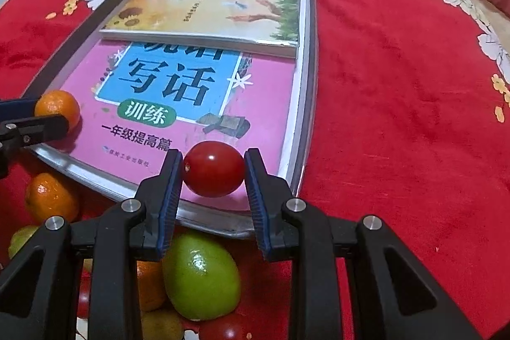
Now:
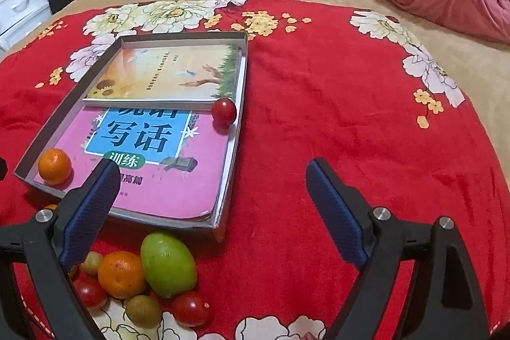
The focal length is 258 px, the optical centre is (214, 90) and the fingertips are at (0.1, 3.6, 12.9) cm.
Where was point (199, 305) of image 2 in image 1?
[239, 335]
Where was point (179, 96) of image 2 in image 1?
[226, 33]
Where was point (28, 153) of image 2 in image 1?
[26, 93]
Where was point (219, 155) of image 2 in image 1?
[279, 118]
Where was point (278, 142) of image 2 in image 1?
[353, 107]
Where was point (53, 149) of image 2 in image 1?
[58, 91]
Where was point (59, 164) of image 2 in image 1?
[64, 111]
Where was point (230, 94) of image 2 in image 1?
[295, 37]
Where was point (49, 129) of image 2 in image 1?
[55, 65]
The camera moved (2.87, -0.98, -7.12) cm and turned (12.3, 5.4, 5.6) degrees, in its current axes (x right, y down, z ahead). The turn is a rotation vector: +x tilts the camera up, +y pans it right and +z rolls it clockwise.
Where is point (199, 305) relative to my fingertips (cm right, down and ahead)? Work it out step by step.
In image 1: (239, 335)
Lens distortion: too large to triangulate
Depth by eye ≈ 12.9 cm
Right of the camera ≈ -1.0 cm
Down from the camera ≈ 14.7 cm
From the fingertips = (right, down, depth) - fingertips = (-1.0, 14.7, 12.9) - (0.1, 3.6, 12.9) = (-1.1, 11.1, 0.0) cm
If I closed now, would that point be between the fingertips? no
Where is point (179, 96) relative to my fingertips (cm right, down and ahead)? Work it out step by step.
In image 1: (226, 33)
Lens distortion: small
Without the rotation = (226, 33) rotated by (-12.3, -5.4, -5.6) degrees = (199, 90)
Parallax in x = 199 - 179 = 20 px
Pixels from centre = 199 - 214 = -15 px
Depth = (focal length × move right - pixels from centre × move ahead) / parallax = (258 × 2.87 - (-15) × (-7.12)) / 20 = (740.46 - 106.8) / 20 = 633.66 / 20 = 31.7 cm
Right of the camera ≈ -4.4 cm
Down from the camera ≈ 0.9 cm
From the fingertips = (right, down, depth) - fingertips = (-4.4, 0.9, 31.7) - (0.1, 3.6, 12.9) = (-4.5, -2.7, 18.8) cm
If I closed now, would that point be between the fingertips? no
